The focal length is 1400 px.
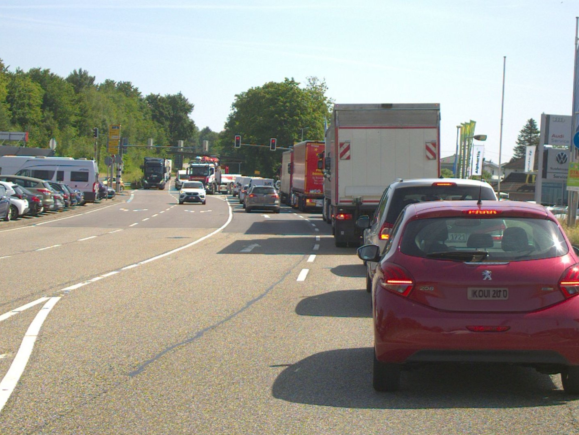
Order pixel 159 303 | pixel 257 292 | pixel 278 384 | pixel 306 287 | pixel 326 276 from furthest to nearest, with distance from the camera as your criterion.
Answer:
1. pixel 326 276
2. pixel 306 287
3. pixel 257 292
4. pixel 159 303
5. pixel 278 384

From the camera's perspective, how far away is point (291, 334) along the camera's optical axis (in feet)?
49.8

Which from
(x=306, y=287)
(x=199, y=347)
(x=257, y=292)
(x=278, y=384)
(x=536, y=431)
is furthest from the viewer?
(x=306, y=287)

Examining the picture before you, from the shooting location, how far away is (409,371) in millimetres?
10430

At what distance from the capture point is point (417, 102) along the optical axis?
34.5m

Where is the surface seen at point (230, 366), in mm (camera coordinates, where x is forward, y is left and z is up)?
(12395, 526, -1315)

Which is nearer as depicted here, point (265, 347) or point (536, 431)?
point (536, 431)

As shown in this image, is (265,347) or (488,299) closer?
(488,299)

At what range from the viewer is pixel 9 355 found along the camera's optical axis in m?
12.9

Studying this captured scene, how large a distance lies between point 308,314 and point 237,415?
7805 mm

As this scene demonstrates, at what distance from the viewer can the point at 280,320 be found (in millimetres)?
16709

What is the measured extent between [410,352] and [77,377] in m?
2.96

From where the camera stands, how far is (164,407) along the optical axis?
10.0m

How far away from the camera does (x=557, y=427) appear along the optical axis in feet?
30.9

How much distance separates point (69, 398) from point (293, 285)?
1229 cm

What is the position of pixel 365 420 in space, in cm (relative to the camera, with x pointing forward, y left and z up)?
(952, -52, -137)

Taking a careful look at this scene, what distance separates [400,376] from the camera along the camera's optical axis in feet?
34.3

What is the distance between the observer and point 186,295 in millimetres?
20276

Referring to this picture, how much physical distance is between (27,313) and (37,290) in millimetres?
3641

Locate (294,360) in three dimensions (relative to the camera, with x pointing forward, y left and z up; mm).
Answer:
(12980, -49, -1316)

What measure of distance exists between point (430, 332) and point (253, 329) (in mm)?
5677

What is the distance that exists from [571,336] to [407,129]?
24.7 metres

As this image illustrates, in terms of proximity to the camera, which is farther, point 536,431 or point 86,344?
point 86,344
